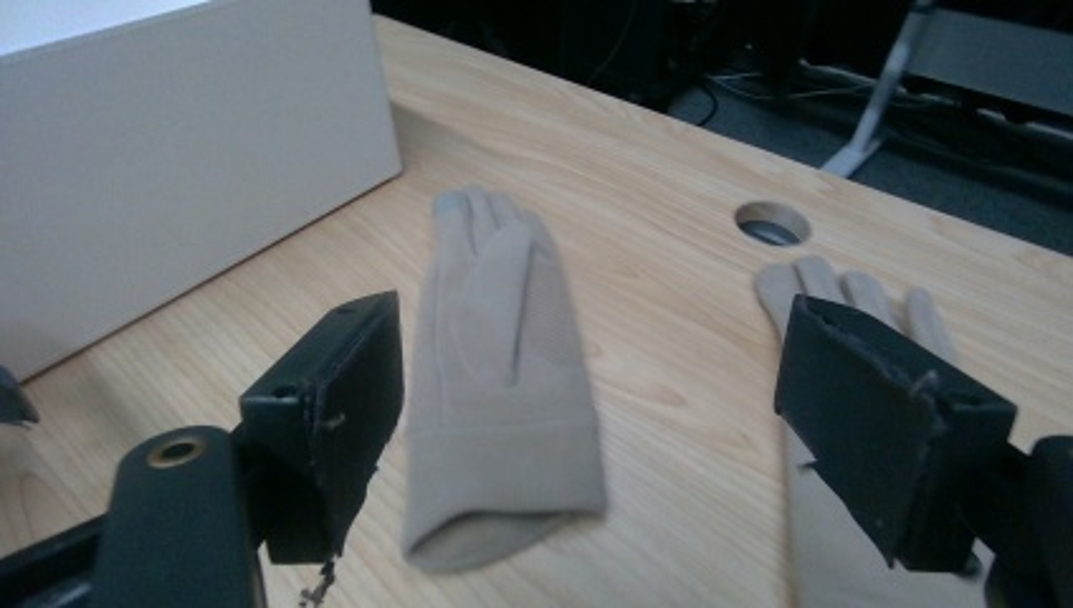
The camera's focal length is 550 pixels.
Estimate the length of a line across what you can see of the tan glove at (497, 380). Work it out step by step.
Physical size ~ 8.9 cm
Edges: (414, 377), (589, 384)
Size in pixels = sqrt((589 - 414)**2 + (384 - 377)**2) = 175 px
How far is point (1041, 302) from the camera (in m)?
0.318
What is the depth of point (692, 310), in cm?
31.5
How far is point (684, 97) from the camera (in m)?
1.787
